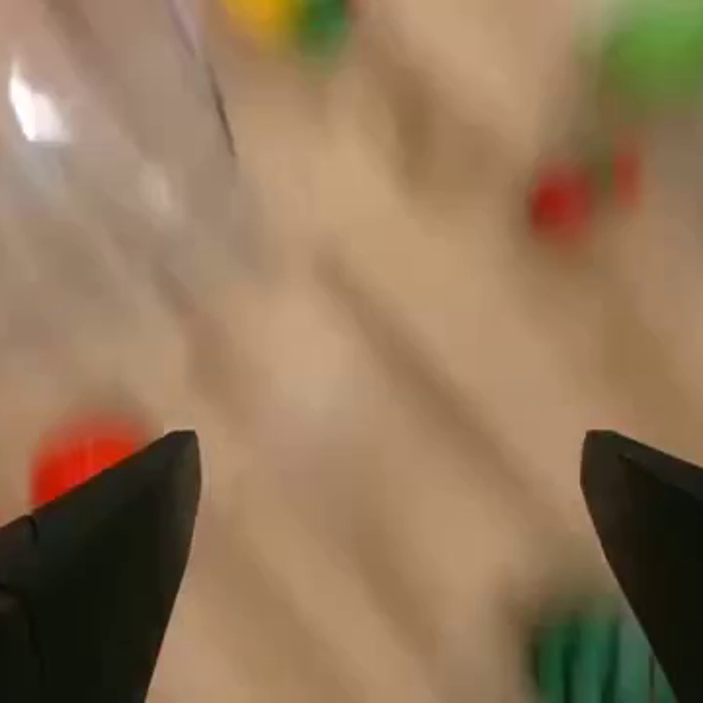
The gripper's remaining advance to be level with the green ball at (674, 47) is 0.226 meters.
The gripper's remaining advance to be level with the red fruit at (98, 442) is 0.172 meters.
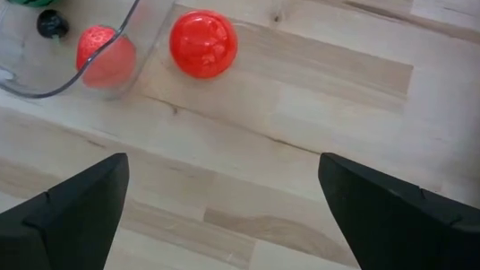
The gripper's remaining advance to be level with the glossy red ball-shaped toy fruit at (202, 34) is 0.133 meters.
